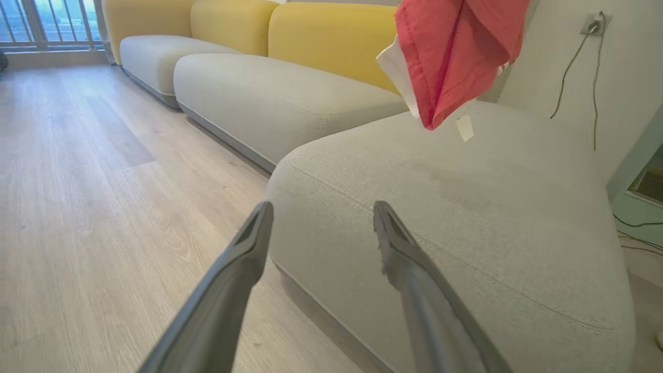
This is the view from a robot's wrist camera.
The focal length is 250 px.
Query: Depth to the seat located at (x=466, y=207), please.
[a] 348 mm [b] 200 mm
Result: a
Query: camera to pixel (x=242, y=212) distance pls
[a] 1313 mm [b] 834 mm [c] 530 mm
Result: b
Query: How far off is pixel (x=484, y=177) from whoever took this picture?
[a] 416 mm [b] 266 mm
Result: a
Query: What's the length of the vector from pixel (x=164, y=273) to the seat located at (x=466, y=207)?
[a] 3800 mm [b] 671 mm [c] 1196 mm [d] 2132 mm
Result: b
